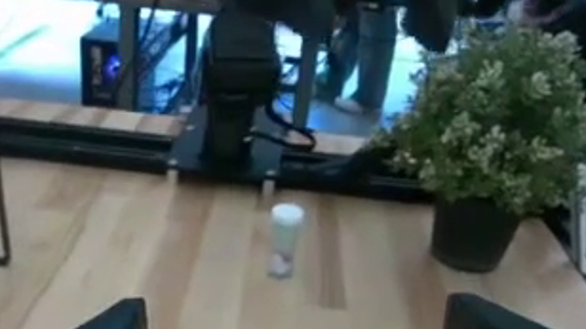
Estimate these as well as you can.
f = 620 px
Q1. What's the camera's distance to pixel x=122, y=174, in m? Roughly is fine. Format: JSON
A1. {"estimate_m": 0.68}

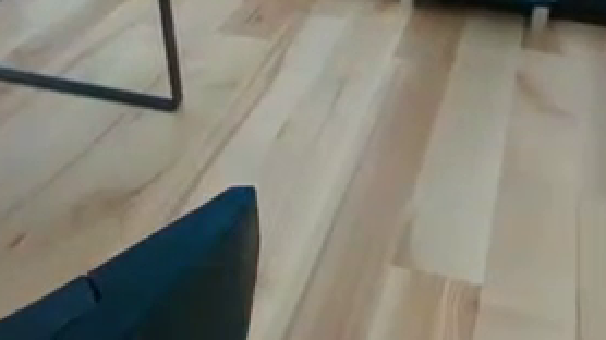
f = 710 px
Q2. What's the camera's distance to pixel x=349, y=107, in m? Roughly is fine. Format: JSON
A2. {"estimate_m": 0.45}

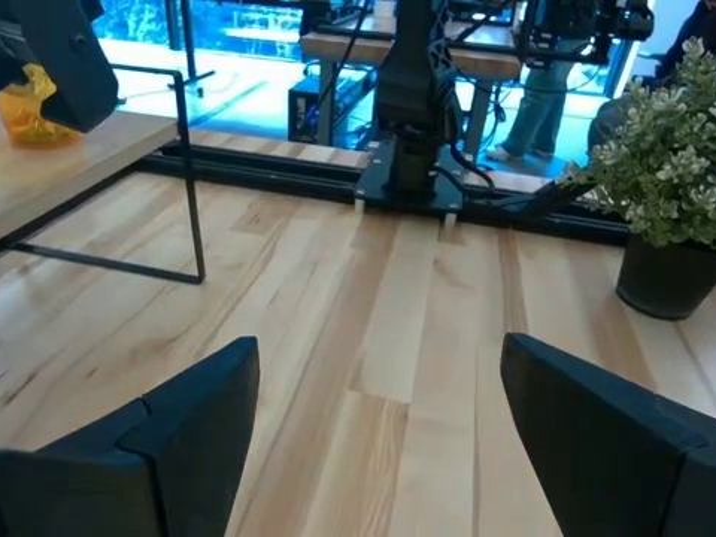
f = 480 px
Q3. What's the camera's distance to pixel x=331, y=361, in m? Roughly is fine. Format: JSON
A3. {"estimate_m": 0.36}

